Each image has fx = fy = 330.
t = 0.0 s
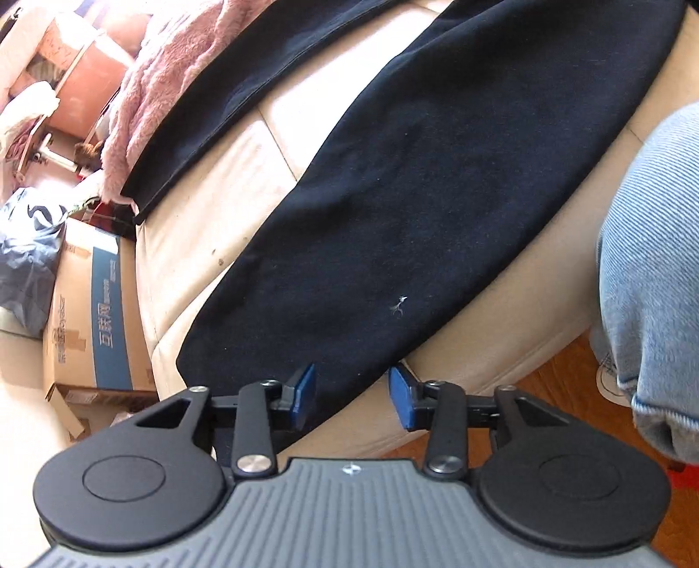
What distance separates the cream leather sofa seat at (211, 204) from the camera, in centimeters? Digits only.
27.0
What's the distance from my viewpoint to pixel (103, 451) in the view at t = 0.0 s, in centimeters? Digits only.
5.1
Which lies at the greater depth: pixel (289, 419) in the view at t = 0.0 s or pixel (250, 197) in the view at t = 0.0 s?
pixel (250, 197) in the view at t = 0.0 s
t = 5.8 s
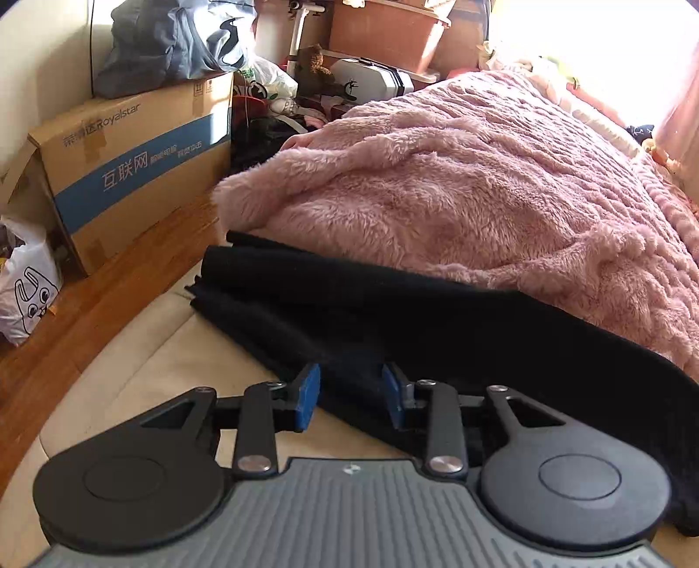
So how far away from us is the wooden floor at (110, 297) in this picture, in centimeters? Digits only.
67.1
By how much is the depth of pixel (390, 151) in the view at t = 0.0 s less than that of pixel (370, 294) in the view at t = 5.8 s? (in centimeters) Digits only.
6.2
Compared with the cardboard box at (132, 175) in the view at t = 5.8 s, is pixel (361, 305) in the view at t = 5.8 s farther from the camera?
No
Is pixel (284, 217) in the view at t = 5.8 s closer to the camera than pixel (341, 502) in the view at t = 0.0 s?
No
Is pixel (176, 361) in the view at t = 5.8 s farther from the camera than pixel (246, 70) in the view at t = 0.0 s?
No
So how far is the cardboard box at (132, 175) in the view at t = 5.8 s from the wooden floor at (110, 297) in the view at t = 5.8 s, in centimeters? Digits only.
33.4
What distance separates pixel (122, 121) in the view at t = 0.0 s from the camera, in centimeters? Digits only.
33.7
